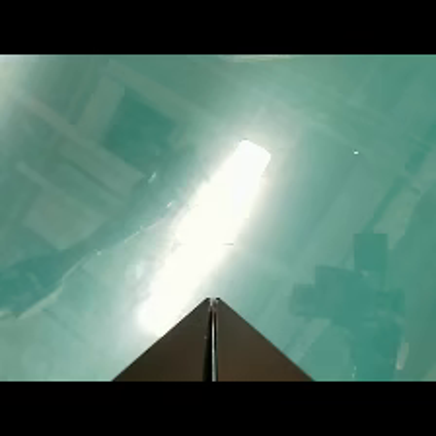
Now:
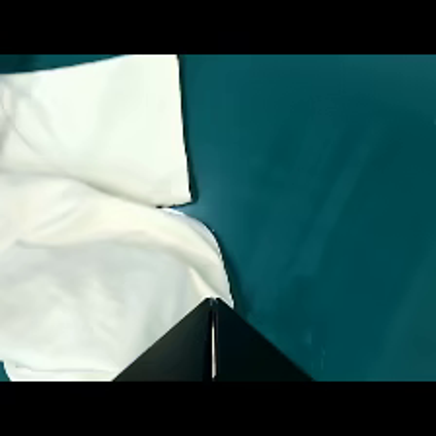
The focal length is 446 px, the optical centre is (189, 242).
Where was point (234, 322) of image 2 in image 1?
on the gripper
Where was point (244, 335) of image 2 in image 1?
on the gripper
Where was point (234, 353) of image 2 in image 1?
on the gripper
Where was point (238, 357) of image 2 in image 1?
on the gripper
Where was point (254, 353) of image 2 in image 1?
on the gripper
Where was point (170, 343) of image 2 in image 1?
on the gripper
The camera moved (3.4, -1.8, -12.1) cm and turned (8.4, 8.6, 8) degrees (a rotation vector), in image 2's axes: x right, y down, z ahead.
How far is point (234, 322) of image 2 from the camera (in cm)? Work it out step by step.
In image 1: it moves with the camera, so can't triangulate
Depth by eye ≈ 14.1 cm
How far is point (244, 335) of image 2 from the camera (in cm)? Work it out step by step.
In image 1: it moves with the camera, so can't triangulate
Depth by eye ≈ 13.0 cm
